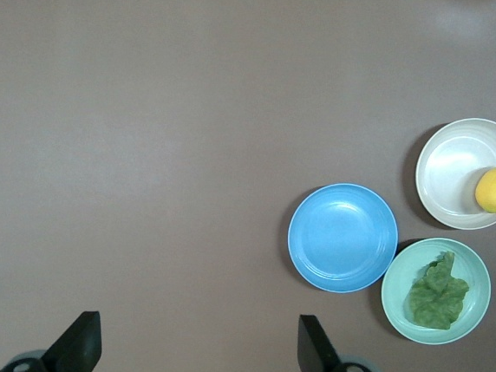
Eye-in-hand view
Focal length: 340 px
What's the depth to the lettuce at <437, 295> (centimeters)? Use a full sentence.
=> From the lens, the lettuce at <437, 295> is about 61.9 cm away.
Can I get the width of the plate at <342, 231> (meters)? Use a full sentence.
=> The width of the plate at <342, 231> is 0.195 m.
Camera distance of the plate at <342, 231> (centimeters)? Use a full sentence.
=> Measured from the camera, the plate at <342, 231> is 61.8 cm away.
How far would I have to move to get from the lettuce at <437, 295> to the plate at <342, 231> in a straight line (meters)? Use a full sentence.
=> The real-world distance between the lettuce at <437, 295> and the plate at <342, 231> is approximately 0.215 m.
